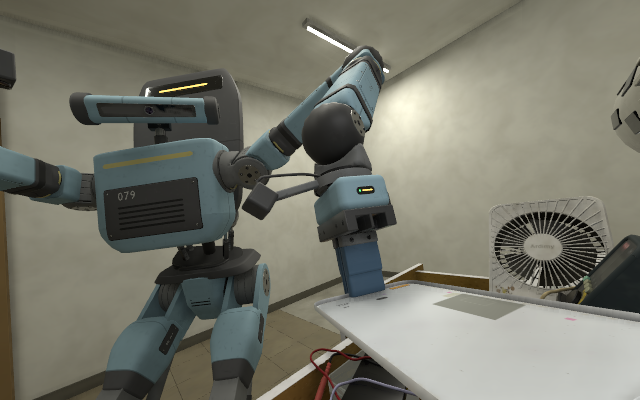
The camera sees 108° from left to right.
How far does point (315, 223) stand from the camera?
306.1 cm

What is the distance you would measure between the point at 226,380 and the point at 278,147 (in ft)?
2.142

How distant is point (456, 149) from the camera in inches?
96.65

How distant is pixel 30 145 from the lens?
1.557m

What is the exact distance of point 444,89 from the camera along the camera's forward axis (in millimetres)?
2507

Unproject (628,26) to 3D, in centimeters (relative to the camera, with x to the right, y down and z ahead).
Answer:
(212.4, -119.4, 161.1)

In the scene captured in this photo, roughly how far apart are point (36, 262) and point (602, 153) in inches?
157.09

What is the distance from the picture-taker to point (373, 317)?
0.556 feet

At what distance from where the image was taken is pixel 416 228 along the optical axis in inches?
111.52

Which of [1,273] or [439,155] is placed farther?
[439,155]

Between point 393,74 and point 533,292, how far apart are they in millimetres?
3101

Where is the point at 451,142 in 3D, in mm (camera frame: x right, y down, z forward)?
(1397, -611, 2487)

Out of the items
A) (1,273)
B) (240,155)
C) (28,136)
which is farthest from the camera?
(28,136)

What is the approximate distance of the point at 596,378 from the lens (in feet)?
0.254

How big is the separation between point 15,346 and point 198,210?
6.151ft

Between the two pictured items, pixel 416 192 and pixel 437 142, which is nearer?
pixel 437 142

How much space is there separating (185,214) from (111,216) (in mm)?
225

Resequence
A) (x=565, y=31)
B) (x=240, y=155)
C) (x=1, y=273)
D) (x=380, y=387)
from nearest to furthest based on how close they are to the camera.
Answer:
(x=380, y=387) → (x=240, y=155) → (x=1, y=273) → (x=565, y=31)

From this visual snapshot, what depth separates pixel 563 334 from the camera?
0.107 metres

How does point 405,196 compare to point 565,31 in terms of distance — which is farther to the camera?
point 405,196

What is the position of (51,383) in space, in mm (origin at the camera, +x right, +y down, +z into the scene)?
(-1700, 1162, 1482)

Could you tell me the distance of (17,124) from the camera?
5.028ft

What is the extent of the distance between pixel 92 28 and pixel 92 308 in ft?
6.681
